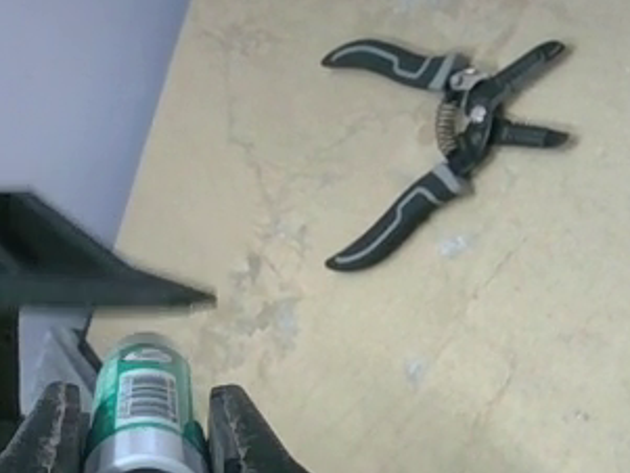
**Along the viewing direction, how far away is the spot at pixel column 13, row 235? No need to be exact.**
around 8 inches

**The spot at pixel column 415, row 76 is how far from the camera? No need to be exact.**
around 20 inches

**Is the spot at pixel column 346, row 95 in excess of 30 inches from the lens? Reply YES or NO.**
NO

